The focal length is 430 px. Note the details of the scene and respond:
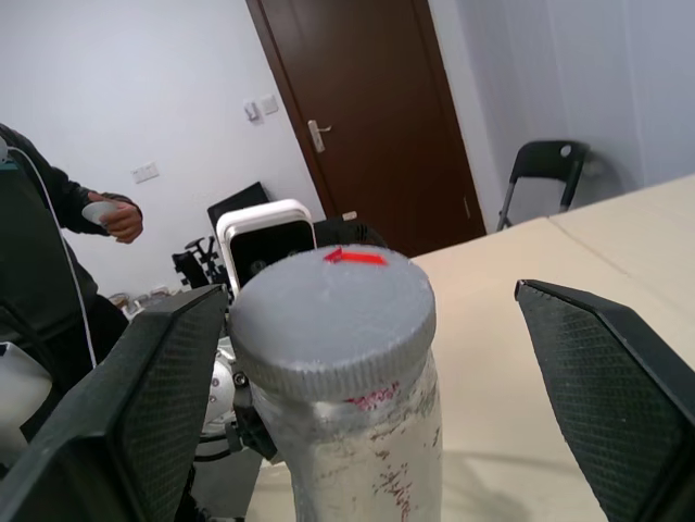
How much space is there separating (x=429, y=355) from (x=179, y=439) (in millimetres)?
57

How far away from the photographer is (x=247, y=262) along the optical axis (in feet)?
0.685

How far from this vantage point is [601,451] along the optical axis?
72 mm

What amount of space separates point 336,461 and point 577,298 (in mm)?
61

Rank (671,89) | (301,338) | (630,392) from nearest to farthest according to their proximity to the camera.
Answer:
1. (630,392)
2. (301,338)
3. (671,89)

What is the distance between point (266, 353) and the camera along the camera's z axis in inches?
3.38

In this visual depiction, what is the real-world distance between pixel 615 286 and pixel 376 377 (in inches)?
17.64

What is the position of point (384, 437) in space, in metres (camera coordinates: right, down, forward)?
(0.009, 0.039, 0.093)

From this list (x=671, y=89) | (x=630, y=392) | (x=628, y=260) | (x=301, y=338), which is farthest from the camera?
(x=671, y=89)

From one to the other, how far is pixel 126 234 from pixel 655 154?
1.109 meters

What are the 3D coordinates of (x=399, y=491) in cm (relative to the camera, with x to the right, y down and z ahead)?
(1.4, 5.7, 10.5)

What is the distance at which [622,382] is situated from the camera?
0.217 ft

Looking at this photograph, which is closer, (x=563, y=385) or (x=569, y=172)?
(x=563, y=385)

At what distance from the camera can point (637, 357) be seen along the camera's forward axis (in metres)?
0.064

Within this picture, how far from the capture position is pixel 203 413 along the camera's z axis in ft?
0.266

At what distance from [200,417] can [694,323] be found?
1.361ft

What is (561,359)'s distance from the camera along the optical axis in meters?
0.084

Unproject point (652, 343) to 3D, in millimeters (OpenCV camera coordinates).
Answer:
(49, 13, 66)

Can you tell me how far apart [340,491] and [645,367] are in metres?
0.071

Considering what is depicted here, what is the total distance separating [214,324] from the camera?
89 millimetres

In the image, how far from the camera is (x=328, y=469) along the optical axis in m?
0.097

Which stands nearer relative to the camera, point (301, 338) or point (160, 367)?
point (160, 367)
